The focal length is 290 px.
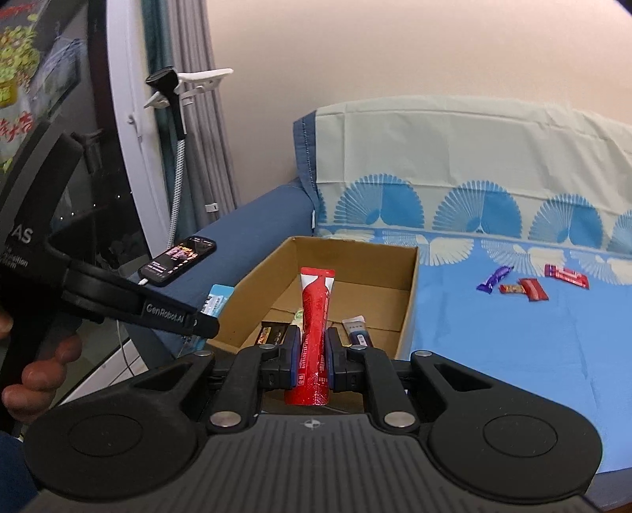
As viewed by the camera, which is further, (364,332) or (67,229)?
(67,229)

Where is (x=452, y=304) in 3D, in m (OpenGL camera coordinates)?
(0.296, -0.087, -0.578)

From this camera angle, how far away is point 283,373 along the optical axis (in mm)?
93

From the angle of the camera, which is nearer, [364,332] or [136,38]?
[364,332]

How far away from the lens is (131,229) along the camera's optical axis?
47.36 inches

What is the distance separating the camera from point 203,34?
891 millimetres

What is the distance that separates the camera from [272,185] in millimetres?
1220

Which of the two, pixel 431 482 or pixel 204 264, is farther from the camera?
pixel 204 264

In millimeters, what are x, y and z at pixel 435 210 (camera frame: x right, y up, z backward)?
(350, 154, -795)

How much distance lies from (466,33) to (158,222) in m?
1.425

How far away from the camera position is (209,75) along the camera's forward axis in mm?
735

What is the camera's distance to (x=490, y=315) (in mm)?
523

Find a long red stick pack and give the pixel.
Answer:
[313, 315]

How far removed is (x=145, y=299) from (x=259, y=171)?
3.797 feet

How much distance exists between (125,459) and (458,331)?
0.572 metres

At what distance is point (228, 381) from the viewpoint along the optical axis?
72 millimetres

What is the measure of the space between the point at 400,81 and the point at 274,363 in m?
0.990

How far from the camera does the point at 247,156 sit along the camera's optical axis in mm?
1197
